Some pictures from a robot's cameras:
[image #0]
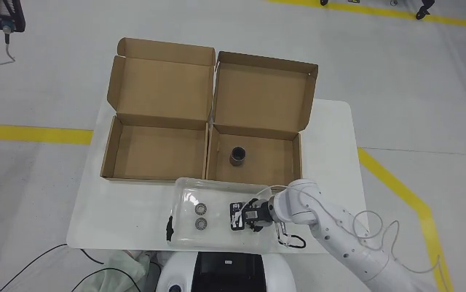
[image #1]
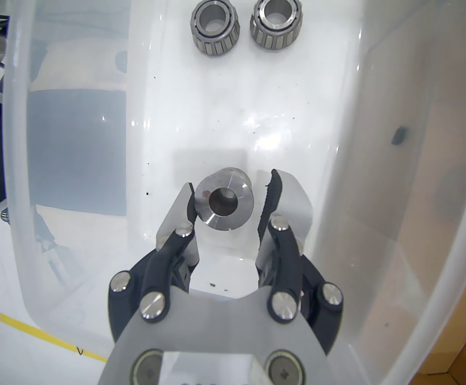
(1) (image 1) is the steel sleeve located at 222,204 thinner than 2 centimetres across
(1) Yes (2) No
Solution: 2
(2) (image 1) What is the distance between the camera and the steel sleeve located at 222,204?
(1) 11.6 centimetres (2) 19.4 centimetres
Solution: 1
